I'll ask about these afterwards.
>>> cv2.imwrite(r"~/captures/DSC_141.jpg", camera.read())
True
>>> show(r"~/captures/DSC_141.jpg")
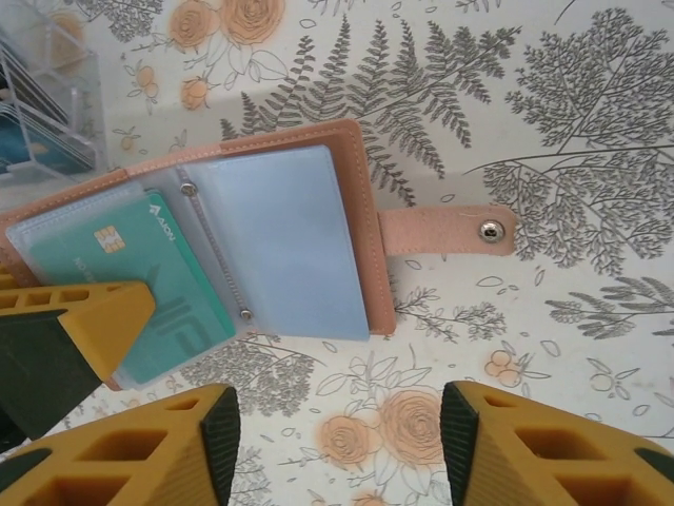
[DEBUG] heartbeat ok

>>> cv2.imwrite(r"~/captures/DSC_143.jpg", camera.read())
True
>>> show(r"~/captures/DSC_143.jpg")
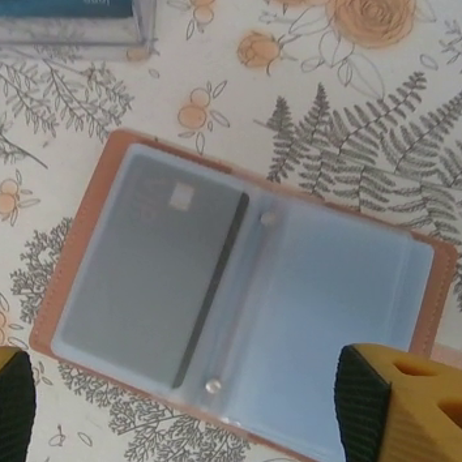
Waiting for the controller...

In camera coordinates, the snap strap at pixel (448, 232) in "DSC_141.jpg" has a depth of 174 millimetres.
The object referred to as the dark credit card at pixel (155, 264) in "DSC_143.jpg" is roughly 90 millimetres long.
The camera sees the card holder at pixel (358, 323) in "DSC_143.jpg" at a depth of 209 millimetres.
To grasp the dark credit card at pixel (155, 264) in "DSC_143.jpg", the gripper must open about 56 millimetres.
